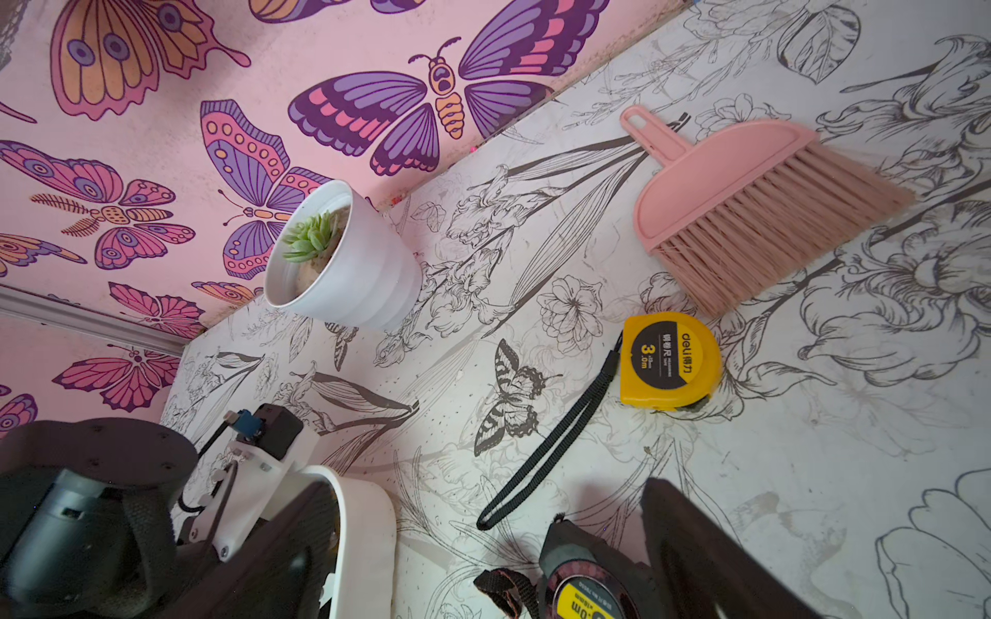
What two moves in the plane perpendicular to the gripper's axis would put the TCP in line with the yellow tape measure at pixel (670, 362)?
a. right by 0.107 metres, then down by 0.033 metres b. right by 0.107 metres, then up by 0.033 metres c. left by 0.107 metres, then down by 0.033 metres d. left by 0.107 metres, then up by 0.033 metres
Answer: a
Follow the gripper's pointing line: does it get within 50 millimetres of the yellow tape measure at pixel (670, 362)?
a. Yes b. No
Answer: b
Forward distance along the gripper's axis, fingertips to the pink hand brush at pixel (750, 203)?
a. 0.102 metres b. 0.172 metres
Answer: b
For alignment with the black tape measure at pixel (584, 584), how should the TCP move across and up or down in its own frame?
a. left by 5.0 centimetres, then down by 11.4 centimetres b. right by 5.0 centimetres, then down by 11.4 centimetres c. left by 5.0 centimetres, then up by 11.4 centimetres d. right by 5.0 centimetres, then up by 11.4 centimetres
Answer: b
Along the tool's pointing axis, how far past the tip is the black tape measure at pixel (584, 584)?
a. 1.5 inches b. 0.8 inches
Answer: a
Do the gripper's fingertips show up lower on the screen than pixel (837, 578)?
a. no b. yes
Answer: a
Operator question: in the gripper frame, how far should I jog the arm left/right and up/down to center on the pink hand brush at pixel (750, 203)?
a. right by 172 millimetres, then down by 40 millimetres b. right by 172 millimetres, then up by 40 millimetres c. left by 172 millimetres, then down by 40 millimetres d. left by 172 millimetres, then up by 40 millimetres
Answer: b
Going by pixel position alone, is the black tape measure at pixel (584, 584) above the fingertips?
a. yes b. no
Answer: b
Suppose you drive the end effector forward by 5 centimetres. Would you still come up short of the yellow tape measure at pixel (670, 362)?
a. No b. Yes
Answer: b
